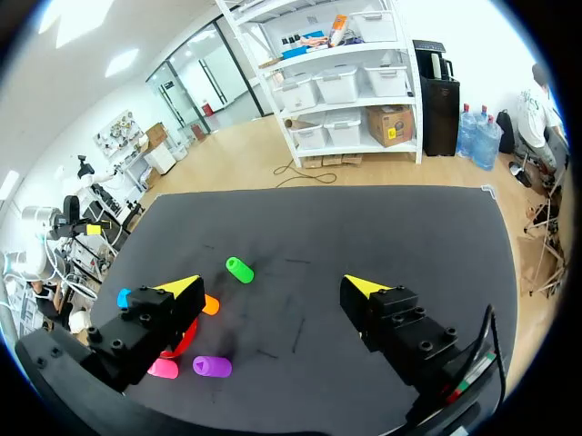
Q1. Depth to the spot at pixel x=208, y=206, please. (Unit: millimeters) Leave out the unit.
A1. 545

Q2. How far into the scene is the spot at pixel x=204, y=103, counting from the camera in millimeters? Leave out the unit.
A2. 3313

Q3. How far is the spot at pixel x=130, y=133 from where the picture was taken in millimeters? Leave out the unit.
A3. 2791

